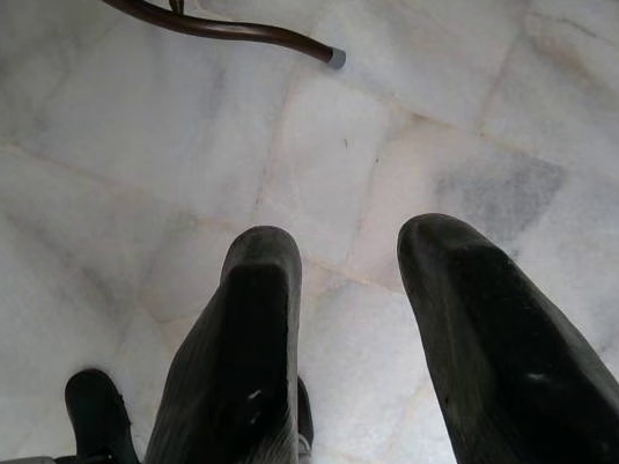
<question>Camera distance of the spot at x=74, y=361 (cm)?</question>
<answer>64.0 centimeters</answer>
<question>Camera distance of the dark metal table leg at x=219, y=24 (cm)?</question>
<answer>55.6 centimeters</answer>
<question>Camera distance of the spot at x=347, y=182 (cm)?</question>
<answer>66.9 centimeters</answer>
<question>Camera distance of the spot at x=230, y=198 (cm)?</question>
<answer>67.0 centimeters</answer>
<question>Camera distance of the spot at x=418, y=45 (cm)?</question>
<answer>69.5 centimeters</answer>
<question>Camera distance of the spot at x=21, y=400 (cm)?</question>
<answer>63.6 centimeters</answer>
